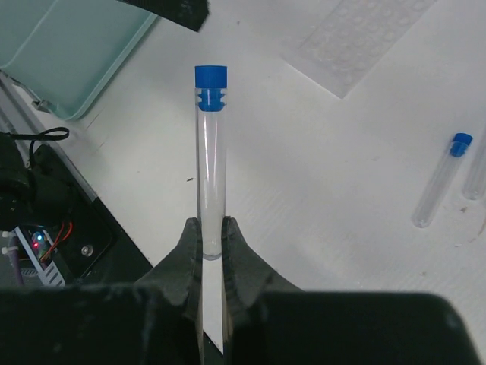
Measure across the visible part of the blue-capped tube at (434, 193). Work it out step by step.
Real span ≈ 8.4 cm
Edge pixels: (418, 226), (464, 133)
Apparent span = √((464 - 418)² + (226 - 133)²) = 104 px
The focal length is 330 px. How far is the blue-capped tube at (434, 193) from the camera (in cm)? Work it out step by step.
Distance from the camera = focal length × real span / apparent span = 330 × 8.4 / 104 = 26.7 cm
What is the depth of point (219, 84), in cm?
12.8
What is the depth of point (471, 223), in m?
0.255
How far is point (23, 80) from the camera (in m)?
0.382
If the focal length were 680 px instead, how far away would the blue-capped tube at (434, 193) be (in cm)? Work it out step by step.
Distance from the camera = focal length × real span / apparent span = 680 × 8.4 / 104 = 54.9 cm
